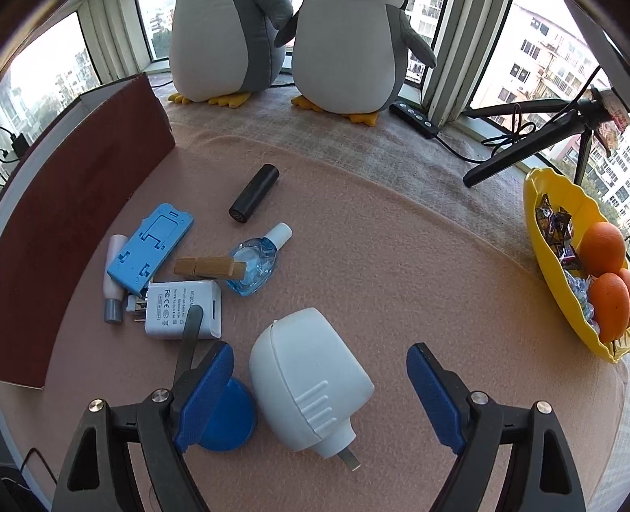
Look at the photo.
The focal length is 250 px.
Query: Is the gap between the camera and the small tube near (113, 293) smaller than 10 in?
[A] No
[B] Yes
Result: [B] Yes
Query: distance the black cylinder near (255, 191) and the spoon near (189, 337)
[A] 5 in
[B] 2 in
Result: [A] 5 in
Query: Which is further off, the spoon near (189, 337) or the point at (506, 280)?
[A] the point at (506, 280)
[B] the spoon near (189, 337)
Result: [A] the point at (506, 280)
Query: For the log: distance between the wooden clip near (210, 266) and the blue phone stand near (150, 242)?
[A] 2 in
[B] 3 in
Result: [B] 3 in
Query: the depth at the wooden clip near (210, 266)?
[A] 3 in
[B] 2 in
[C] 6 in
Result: [C] 6 in
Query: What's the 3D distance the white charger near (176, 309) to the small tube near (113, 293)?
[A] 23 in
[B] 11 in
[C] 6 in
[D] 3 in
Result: [D] 3 in
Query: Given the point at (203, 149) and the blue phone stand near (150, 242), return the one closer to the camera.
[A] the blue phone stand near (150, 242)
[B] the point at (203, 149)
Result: [A] the blue phone stand near (150, 242)
